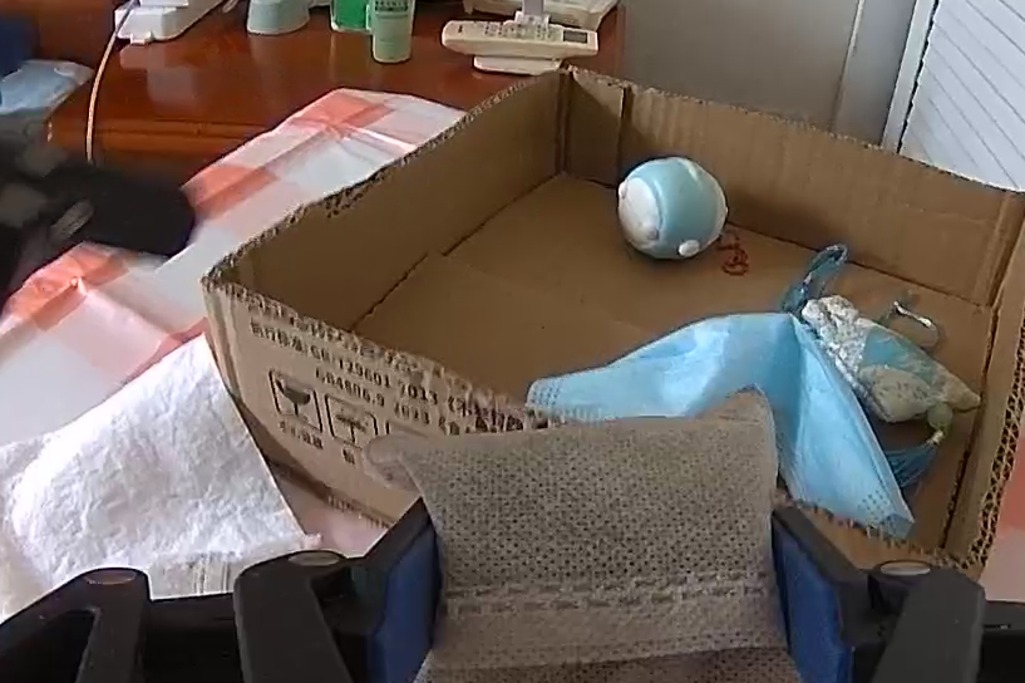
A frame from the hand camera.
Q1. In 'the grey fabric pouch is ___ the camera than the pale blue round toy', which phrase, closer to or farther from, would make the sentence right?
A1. closer to

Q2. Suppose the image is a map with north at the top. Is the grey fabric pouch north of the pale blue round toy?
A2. no

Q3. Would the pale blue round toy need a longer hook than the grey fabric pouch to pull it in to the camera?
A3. yes

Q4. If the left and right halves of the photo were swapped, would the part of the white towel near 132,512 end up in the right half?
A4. yes

